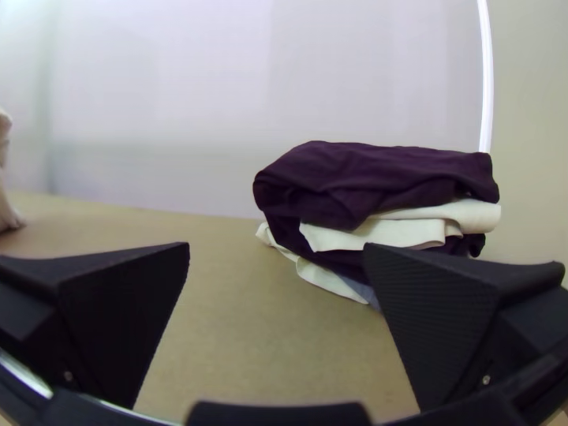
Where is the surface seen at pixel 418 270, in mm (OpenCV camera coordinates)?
(39, 18, 70)

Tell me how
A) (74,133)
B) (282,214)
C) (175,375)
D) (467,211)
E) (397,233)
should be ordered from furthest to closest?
(74,133) → (282,214) → (397,233) → (467,211) → (175,375)

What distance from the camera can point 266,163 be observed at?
2.054 feet

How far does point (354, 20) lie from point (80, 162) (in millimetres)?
859

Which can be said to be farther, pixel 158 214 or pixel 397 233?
pixel 158 214

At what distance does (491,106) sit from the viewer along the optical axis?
53.9cm

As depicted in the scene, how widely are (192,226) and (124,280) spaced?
47.0 cm

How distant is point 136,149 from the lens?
623 millimetres

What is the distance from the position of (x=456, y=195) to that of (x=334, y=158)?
0.538 feet

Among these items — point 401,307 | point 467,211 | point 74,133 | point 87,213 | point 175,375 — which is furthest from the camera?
point 74,133

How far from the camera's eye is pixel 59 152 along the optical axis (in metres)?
0.631

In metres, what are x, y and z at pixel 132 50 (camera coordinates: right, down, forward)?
(-0.401, -0.416, 0.534)

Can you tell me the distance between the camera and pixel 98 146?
623mm

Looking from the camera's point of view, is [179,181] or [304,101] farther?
[179,181]

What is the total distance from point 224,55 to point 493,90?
727 mm

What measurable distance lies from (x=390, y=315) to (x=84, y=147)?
85.3cm

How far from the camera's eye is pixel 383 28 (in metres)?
0.503

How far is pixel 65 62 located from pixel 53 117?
183 mm

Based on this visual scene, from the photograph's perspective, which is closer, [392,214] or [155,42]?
[392,214]

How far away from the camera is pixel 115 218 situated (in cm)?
50.6

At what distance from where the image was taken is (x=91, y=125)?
0.603 m

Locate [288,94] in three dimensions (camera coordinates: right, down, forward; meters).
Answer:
(0.010, -0.268, 0.572)

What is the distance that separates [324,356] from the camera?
23.1cm
